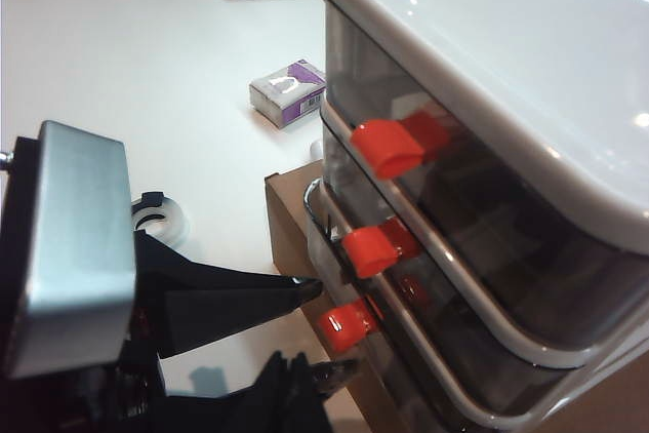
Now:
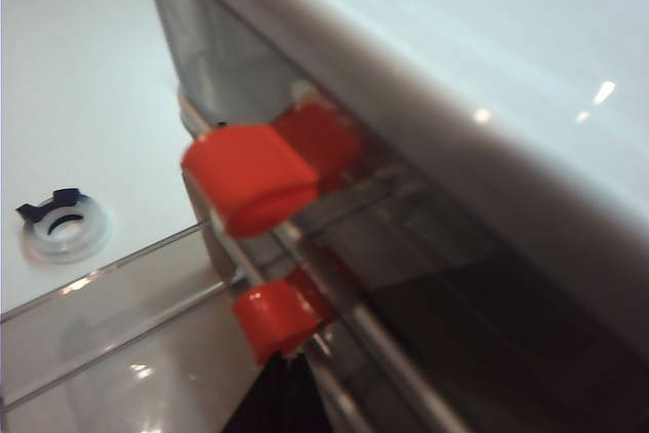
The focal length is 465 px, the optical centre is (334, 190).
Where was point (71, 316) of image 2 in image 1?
hidden
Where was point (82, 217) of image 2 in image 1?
[164, 217]
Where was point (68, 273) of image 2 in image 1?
hidden
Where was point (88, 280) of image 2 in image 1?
hidden
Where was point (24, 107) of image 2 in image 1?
[111, 118]
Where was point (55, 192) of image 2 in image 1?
[144, 194]
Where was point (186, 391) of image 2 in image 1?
[254, 369]
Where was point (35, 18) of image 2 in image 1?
[117, 40]
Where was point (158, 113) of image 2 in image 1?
[227, 130]
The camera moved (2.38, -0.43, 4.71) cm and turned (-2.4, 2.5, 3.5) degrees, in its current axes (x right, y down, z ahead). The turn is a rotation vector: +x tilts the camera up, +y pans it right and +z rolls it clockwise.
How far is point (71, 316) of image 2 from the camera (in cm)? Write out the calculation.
In image 1: hidden, so can't triangulate
Depth by eye ≈ 28.6 cm
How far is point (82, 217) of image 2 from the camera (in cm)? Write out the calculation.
In image 1: (164, 217)
Lens distortion: small
With the camera's turn undone = (164, 217) rotated by (2.4, -2.5, -3.5) degrees = (142, 209)
Shift in x = 142 - 82 = 60 px
Pixels from centre = 142 - 334 = -192 px
Depth = (focal length · move right - pixels from centre · move ahead) / shift = (465 · 2.38 - (-192) · 4.71) / 60 = (1106.7 - (-904.32)) / 60 = 2011.02 / 60 = 33.5 cm
